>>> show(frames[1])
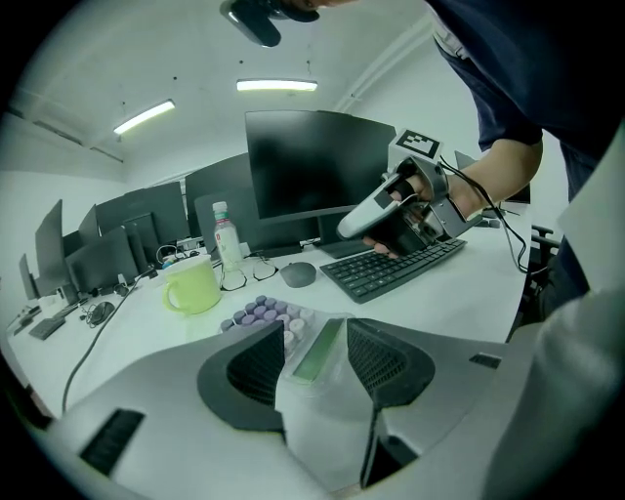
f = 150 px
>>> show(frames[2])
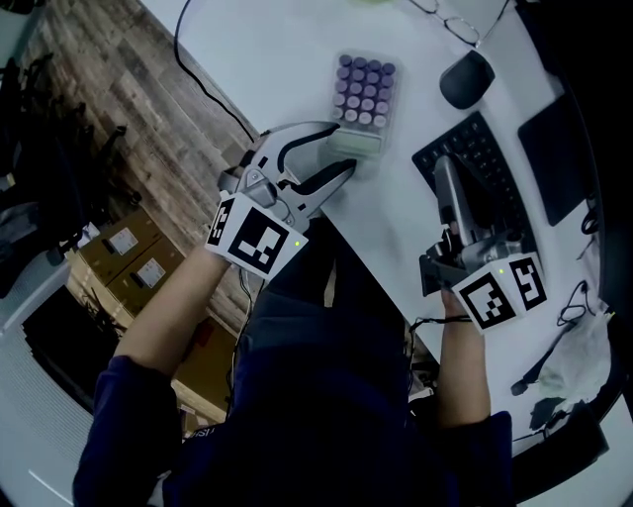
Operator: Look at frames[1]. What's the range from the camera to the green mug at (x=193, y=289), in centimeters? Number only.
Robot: 20.1
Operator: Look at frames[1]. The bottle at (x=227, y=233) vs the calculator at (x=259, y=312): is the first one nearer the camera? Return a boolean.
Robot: False
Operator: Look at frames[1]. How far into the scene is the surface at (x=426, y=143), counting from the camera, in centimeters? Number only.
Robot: 13.9
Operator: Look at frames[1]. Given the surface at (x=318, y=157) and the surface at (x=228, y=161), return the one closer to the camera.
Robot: surface at (x=318, y=157)
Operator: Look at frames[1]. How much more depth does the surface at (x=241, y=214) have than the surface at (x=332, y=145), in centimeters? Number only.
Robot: 10.8
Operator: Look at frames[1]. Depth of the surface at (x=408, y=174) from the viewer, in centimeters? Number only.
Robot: 15.6
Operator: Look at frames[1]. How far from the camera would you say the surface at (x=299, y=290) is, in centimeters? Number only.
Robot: 26.2
